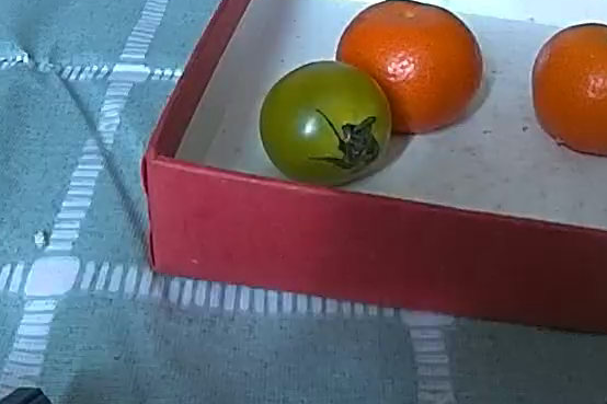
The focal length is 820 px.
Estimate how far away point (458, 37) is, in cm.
24.6
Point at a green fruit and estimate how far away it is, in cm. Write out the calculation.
Pixel: (323, 115)
Edges: (260, 122), (390, 122)
Span in pixels = 390 - 260 = 130 px
Real span ≈ 3.4 cm
Depth = focal length × real span / span in pixels = 820 × 3.4 / 130 = 21.4 cm
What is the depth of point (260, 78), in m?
0.274
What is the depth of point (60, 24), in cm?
30.3
